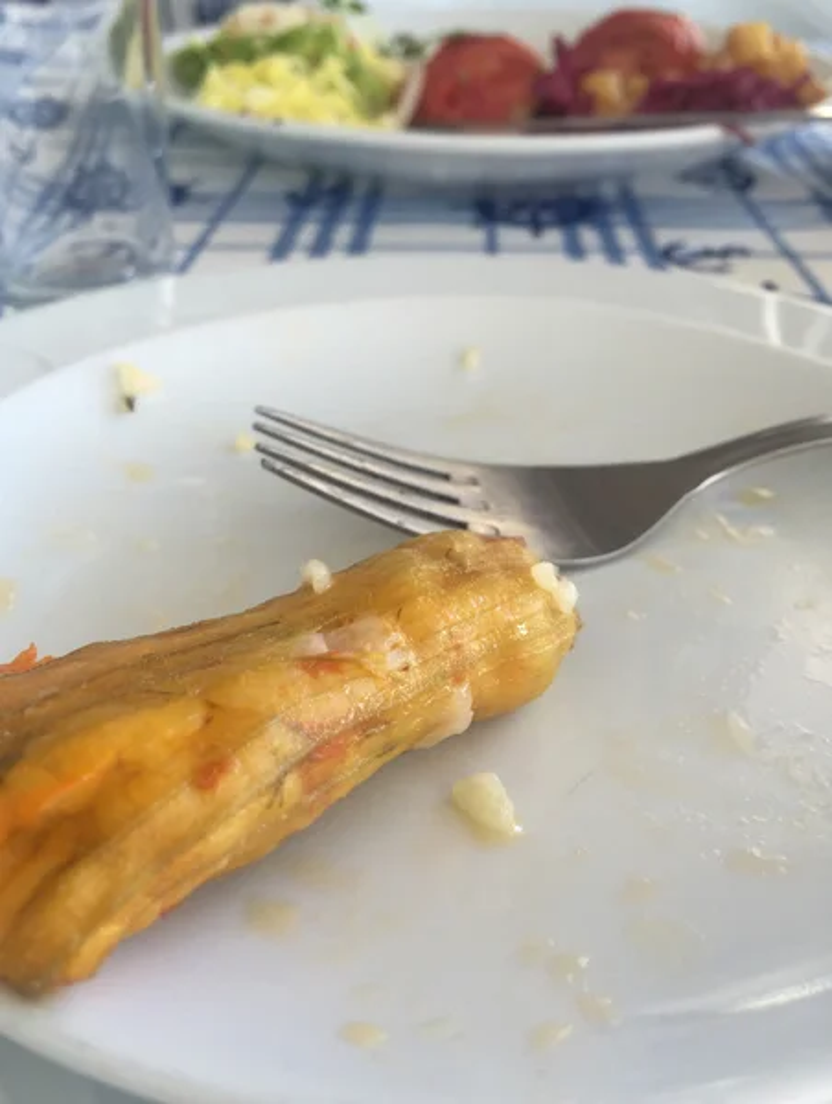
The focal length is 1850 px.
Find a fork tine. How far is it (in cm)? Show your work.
Position in the image: (380, 492)
Endpoints: (256, 448), (497, 530)
Span in pixels = √((497 - 256)² + (530 - 448)²) = 255 px
Physical span ≈ 4.2 cm
Depth = focal length · physical span / span in pixels = 1850 · 4.2 / 255 = 30.5 cm
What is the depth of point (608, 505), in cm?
30.8
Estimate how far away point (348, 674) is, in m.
0.261
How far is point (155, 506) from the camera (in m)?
0.305
